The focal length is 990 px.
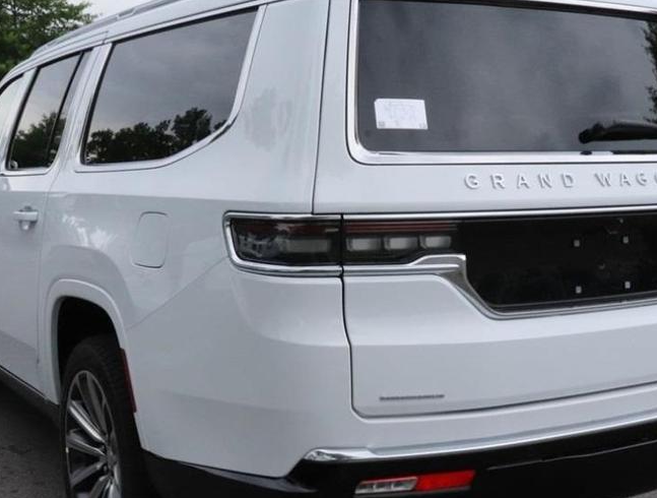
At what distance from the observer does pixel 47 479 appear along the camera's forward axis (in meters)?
4.50

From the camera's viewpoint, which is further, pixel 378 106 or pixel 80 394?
pixel 80 394

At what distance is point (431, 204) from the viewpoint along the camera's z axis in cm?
252

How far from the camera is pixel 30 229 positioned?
393cm

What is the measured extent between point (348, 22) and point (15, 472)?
9.66 ft

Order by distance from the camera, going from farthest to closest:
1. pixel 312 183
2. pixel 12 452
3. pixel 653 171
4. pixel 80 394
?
1. pixel 12 452
2. pixel 80 394
3. pixel 653 171
4. pixel 312 183

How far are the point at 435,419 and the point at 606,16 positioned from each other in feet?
4.62

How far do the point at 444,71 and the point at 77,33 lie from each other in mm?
2086

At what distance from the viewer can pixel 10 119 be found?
15.4 ft

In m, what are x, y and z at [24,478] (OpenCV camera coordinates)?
(-1.38, 1.04, 4.51)

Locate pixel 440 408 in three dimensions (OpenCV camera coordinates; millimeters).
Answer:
(286, 407, 2531)

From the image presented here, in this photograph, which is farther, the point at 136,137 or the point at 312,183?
the point at 136,137

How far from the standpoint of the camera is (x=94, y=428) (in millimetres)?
3432

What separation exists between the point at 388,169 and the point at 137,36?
1.44 meters

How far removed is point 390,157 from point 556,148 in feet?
1.79

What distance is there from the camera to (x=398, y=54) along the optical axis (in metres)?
2.70

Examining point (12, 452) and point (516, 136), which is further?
point (12, 452)

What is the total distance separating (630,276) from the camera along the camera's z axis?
2900 mm

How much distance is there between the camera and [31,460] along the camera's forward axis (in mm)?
4760

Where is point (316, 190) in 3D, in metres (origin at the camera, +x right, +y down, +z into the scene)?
(-0.03, -0.15, 2.48)

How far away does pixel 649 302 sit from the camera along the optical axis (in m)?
2.90

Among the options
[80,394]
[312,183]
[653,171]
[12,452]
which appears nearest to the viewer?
[312,183]

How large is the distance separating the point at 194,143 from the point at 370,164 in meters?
0.66
